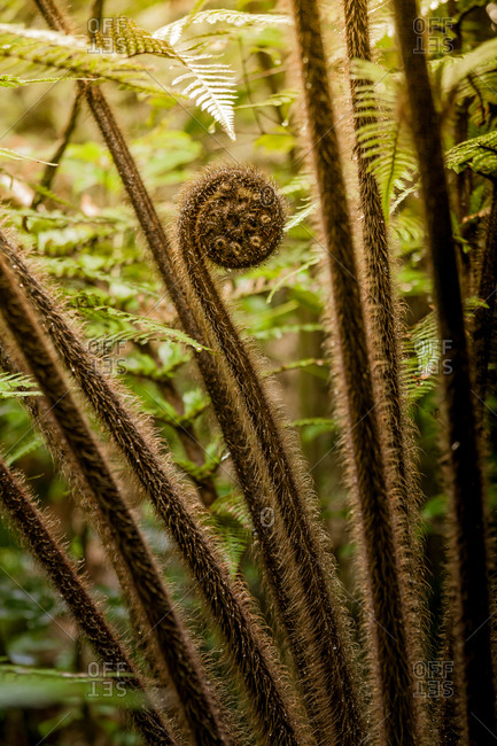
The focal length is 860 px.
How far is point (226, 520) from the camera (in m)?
0.689
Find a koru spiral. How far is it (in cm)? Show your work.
Position in the image: (232, 217)
Edges: (180, 202), (282, 230)
Size in the image = sqrt((282 - 180)^2 + (230 - 202)^2) = 106 px
Physical size: about 6.6 cm
Depth = focal length * physical size / size in the image = 860 * 6.6 / 106 = 53.5 cm
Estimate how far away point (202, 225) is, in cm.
54.0
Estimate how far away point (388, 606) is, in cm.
47.3
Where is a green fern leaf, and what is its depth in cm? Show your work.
Position in the image: (197, 74)
Edges: (114, 22), (232, 105)
Size in the image = sqrt((232 - 114)^2 + (105 - 22)^2) = 144 px
Physical size: about 9.1 cm
Depth = focal length * physical size / size in the image = 860 * 9.1 / 144 = 54.3 cm
